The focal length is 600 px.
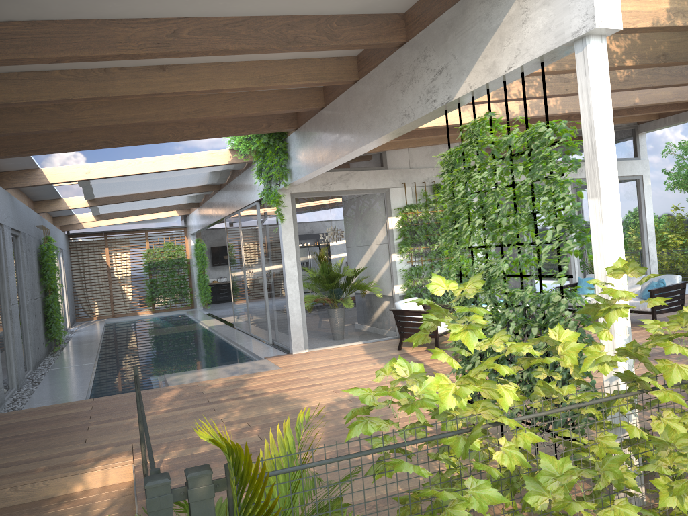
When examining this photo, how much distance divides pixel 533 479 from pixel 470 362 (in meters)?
2.38

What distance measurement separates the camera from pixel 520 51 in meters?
3.86

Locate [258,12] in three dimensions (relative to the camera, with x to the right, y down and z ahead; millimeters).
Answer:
(-684, -1961, 4758)

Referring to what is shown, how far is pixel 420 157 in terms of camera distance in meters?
10.8

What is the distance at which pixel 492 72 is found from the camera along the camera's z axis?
4.15 m

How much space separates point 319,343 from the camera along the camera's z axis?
1002 cm

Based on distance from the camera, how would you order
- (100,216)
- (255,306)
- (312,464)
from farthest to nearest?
(100,216)
(255,306)
(312,464)

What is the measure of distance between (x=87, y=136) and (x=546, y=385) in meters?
6.77

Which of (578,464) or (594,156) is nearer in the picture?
(578,464)

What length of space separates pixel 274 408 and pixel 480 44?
4159 mm

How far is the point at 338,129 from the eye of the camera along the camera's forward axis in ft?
22.9

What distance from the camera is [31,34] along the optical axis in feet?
13.9

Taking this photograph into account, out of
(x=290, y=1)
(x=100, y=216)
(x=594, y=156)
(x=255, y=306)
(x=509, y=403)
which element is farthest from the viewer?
(x=100, y=216)

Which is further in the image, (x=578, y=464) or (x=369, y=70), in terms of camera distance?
(x=369, y=70)

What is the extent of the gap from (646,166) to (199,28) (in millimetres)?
10958

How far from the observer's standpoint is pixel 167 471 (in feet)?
15.5

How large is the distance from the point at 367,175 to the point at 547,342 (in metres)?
7.76

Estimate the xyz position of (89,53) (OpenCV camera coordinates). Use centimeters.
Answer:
(-187, -150, 438)

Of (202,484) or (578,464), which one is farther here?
(578,464)

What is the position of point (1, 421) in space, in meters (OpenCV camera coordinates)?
(-3.99, 1.90, 6.92)

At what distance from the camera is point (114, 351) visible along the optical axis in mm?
12877

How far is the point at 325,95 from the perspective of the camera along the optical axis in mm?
7348

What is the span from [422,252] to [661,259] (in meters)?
10.1
